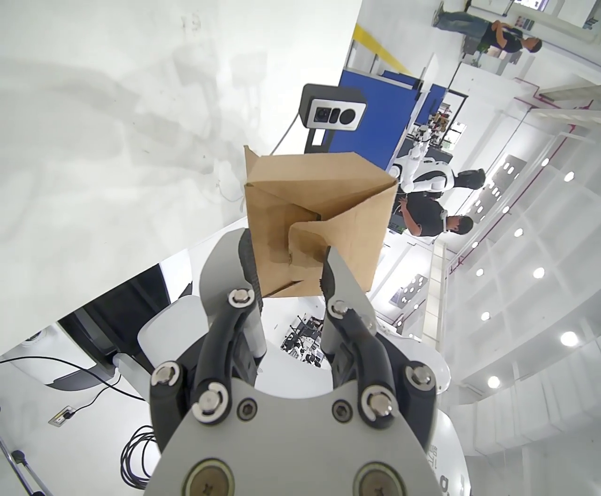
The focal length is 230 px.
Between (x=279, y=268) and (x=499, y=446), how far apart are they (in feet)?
20.622

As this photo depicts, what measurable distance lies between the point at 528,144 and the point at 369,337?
750.6 cm

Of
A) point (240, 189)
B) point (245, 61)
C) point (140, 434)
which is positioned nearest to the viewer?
point (245, 61)

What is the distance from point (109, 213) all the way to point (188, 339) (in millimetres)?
270

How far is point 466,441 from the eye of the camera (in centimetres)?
430.8

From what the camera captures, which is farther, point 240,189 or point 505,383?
point 505,383

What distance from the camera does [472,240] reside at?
20.077 ft

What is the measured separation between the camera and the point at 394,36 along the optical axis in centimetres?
230.5

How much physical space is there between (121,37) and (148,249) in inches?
8.94

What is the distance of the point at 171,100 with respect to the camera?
23.2 centimetres

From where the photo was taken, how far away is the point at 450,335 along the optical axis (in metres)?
5.859

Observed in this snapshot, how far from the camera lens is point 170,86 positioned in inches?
8.81

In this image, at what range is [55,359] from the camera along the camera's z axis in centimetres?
55.1

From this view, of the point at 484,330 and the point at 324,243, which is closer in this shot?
the point at 324,243

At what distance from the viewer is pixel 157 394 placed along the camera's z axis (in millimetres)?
66

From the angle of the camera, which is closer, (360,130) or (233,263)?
(233,263)

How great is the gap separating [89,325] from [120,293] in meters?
0.157

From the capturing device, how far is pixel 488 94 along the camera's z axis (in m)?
4.695

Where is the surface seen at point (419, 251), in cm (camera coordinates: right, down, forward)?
(373.7, -6.8, 656.2)

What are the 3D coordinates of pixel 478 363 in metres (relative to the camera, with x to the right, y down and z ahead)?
(4.226, 2.499, 4.851)

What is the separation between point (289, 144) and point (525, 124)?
7148mm

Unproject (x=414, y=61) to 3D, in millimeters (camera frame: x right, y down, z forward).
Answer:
(1923, -3039, 3338)

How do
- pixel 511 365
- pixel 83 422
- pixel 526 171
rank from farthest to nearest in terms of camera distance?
1. pixel 526 171
2. pixel 511 365
3. pixel 83 422
